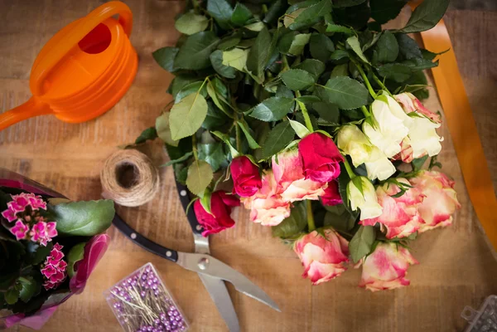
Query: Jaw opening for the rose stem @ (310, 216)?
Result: ~0.6 centimeters
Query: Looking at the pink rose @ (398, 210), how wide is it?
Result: ~5.3 centimeters
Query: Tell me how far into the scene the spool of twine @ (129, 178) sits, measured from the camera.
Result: ~73.1 centimeters
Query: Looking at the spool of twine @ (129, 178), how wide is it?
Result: ~5.7 centimeters
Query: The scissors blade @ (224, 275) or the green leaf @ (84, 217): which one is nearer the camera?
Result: The green leaf
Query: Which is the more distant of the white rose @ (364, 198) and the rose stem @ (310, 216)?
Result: The rose stem
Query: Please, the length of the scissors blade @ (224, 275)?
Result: ~12.0 centimeters
